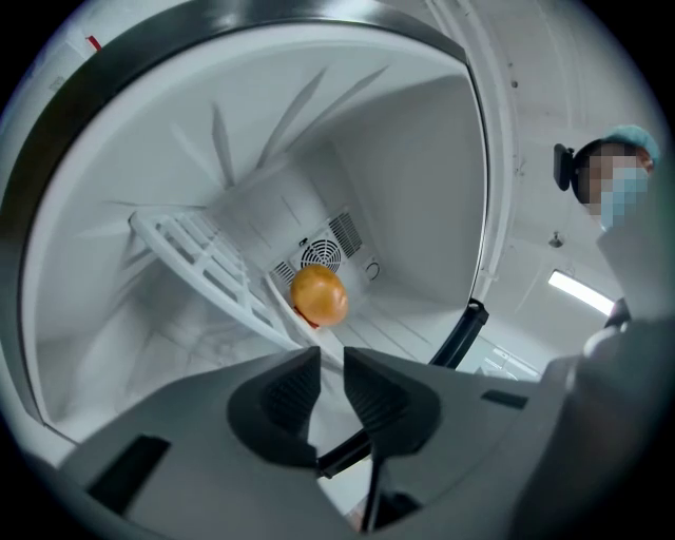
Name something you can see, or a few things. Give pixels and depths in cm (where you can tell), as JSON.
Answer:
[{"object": "fridge", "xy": [423, 190], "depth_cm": 18.0}, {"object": "white rack", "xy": [201, 257]}, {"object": "round orange food", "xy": [319, 296]}]

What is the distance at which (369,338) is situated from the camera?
0.322 meters

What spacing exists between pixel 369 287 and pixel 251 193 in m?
0.321

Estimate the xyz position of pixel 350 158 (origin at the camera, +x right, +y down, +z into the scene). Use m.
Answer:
(0.021, -0.178, 0.224)

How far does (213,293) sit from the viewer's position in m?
0.062

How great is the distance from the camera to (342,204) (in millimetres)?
272

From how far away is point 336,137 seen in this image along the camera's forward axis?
204 millimetres

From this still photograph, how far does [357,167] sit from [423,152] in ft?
0.373

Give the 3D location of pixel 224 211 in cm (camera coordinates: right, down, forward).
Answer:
(-15.0, -7.7, 17.8)

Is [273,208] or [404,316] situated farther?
[404,316]

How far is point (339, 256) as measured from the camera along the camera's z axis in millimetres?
308

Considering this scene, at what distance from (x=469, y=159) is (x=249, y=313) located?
0.227m

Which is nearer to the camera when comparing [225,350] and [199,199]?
[199,199]

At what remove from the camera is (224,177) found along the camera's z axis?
9.8 cm

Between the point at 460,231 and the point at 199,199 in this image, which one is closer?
the point at 199,199

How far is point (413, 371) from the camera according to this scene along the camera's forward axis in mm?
65

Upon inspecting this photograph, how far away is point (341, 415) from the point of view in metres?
0.233

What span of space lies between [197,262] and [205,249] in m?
0.028
